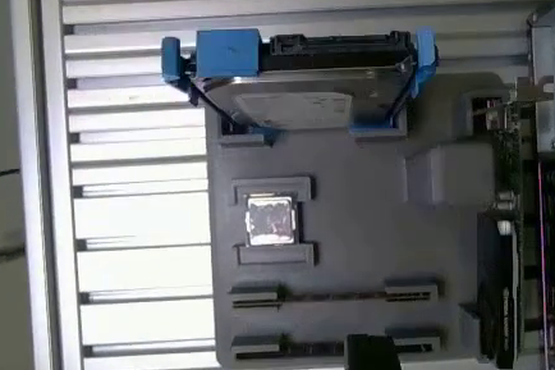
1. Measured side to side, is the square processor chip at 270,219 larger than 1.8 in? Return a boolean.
False
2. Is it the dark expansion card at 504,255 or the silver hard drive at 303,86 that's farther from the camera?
The dark expansion card
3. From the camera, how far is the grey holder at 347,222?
14.3 in
